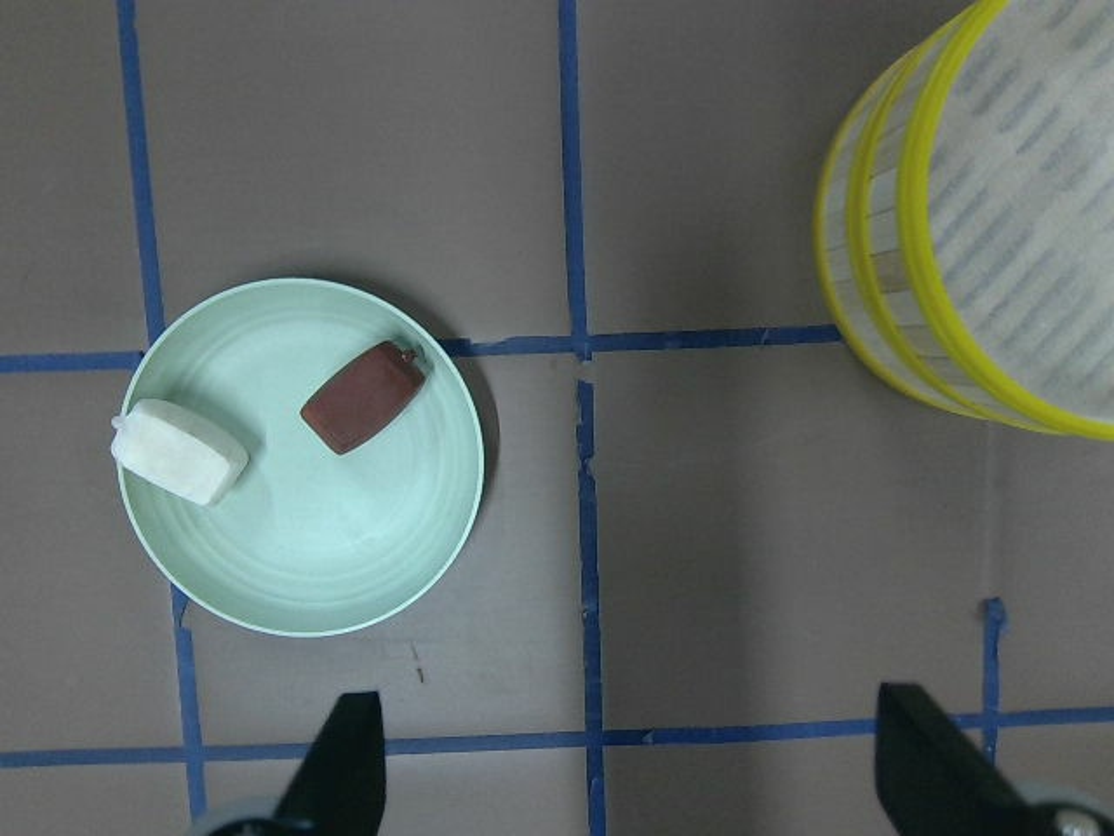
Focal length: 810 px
Q1. Measure the width of the plate seen at (x=399, y=540) from the image. (Unit: inches) Number only.
A1. 7.8

